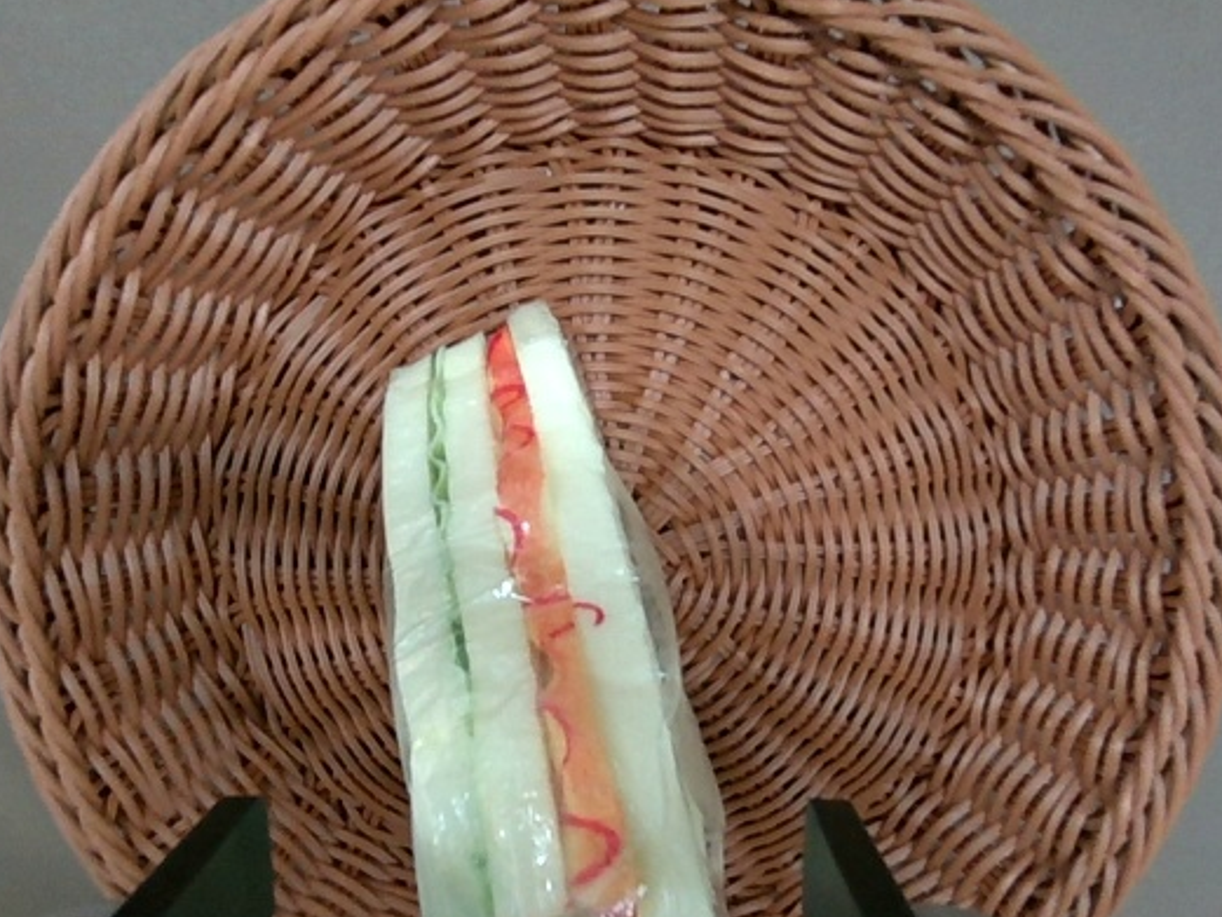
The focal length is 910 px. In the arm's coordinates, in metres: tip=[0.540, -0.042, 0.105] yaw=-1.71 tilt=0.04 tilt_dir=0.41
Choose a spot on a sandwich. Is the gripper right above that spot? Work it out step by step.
Sandwich: pixel (538, 700)
Spot straight below the gripper: (544, 814)
Gap right in the picture ≈ -0.001 m
Gap up in the picture ≈ 0.021 m
Picture right, in the arm's axes = (cos(yaw), sin(yaw)) = (cos(-1.71), sin(-1.71)) = (-0.139, -0.990)
Picture up, in the arm's axes = (-sin(yaw), cos(yaw)) = (0.990, -0.139)
Move = gap right * picture right + gap up * picture up = -0.001 * (-0.139, -0.990) + 0.021 * (0.990, -0.139) = (0.021, -0.002) m
Goal = tip + move = (0.540, -0.042) + (0.021, -0.002) = (0.561, -0.044) m
Length of the move = sqrt(0.021^2 + (-0.002)^2) = 0.021 m
Lined up (within 0.02 m)? 0.021 >= 0.02, so no
